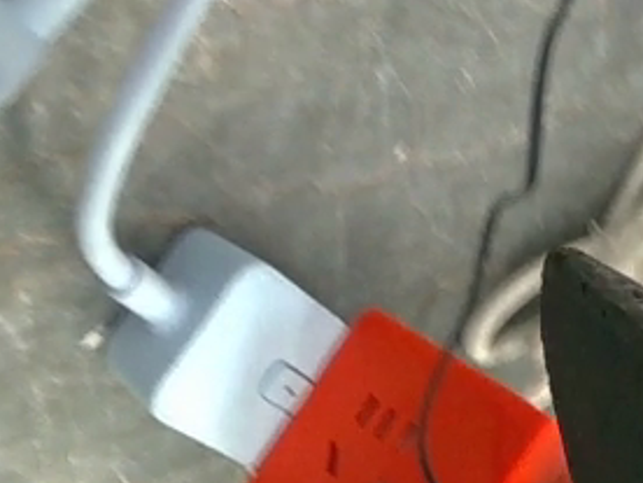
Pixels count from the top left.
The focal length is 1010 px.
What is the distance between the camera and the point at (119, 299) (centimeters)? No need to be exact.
roughly 22 centimeters
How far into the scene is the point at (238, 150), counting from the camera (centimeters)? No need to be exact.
roughly 25 centimeters
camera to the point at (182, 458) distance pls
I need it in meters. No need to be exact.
roughly 0.28 meters
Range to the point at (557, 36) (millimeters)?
roughly 327 millimeters
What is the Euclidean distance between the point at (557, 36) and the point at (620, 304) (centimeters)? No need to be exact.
roughly 22 centimeters
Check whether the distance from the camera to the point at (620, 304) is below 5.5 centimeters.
no
